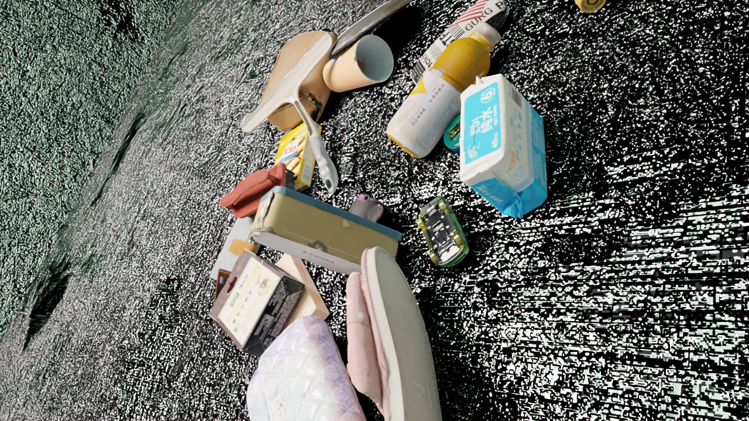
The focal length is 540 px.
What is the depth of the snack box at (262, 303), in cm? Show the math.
Endpoints: (282, 270), (238, 348)
True size ≈ 12.8 cm
Size in pixels = √((282 − 238)² + (348 − 270)²) = 90 px
Depth = focal length × true size ÷ size in pixels = 540 × 12.8 ÷ 90 = 76.8 cm
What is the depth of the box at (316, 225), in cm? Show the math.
Endpoints: (257, 208), (394, 258)
True size ≈ 17.3 cm
Size in pixels = √((394 − 257)² + (258 − 208)²) = 146 px
Depth = focal length × true size ÷ size in pixels = 540 × 17.3 ÷ 146 = 64.0 cm
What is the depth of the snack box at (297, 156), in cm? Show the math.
Endpoints: (290, 130), (305, 188)
True size ≈ 10.9 cm
Size in pixels = √((305 − 290)² + (188 − 130)²) = 60 px
Depth = focal length × true size ÷ size in pixels = 540 × 10.9 ÷ 60 = 98.1 cm
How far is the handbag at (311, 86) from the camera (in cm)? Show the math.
Endpoints: (296, 35), (296, 126)
True size ≈ 17.5 cm
Size in pixels = 126 − 35 = 91 px
Depth = focal length × true size ÷ size in pixels = 540 × 17.5 ÷ 91 = 103.8 cm
